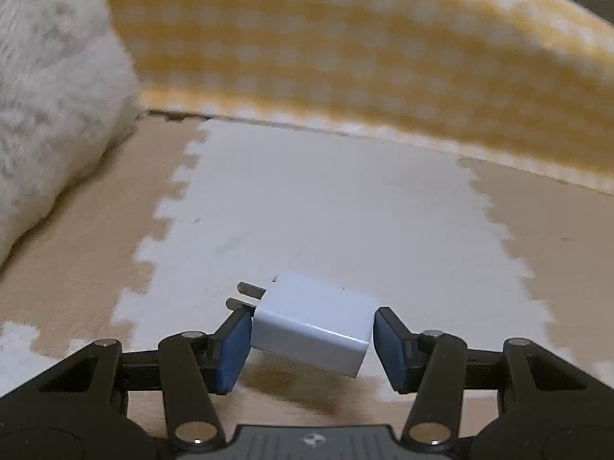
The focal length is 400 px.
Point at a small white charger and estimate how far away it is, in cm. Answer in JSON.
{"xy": [306, 320], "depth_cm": 14.0}
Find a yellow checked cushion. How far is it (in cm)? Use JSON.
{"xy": [253, 8], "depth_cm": 32.6}
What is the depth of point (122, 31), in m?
0.338
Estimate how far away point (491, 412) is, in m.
0.189
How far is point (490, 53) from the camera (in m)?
0.342
